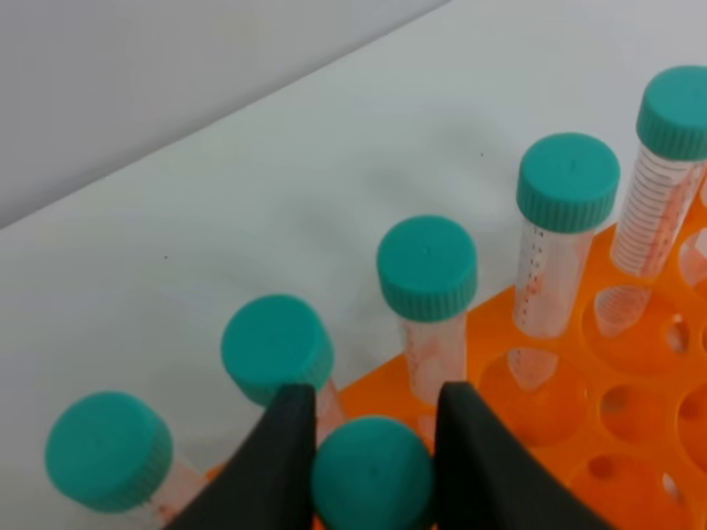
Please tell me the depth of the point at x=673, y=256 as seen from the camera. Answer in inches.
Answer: 7.8
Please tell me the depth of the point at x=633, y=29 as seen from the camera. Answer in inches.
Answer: 13.3
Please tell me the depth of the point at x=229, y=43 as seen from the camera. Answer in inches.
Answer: 11.8
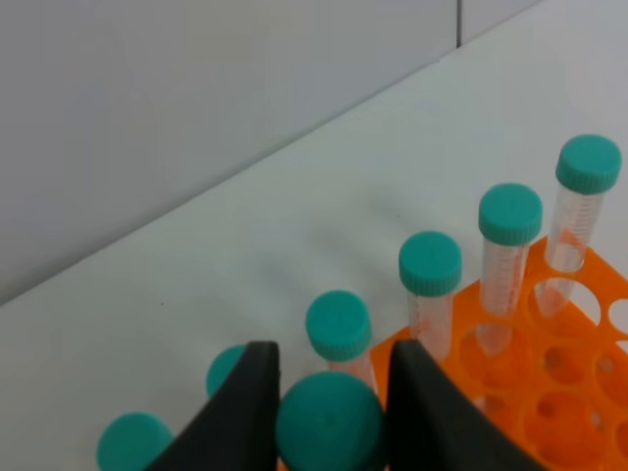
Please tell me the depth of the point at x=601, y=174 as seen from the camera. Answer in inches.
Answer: 7.9
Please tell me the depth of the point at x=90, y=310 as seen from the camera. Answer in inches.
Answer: 13.4
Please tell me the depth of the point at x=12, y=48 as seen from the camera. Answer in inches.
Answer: 10.2
